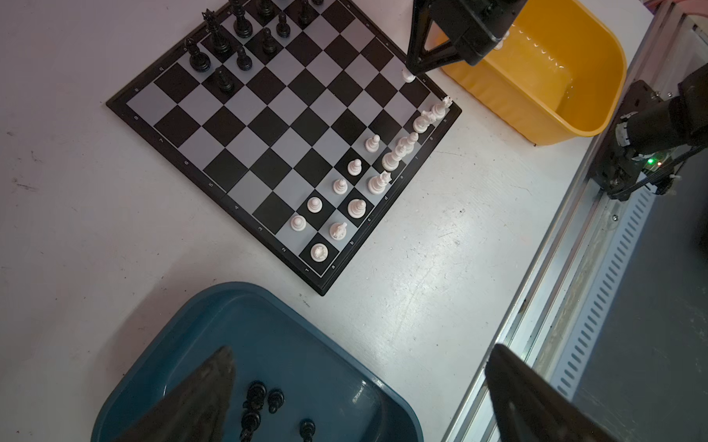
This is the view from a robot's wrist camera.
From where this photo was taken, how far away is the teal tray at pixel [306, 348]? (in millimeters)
285mm

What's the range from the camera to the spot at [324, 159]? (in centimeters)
29.7cm

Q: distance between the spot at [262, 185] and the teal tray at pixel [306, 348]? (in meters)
0.169m

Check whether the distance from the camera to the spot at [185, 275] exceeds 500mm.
no

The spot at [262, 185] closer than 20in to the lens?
yes

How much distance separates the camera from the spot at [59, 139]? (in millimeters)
266mm

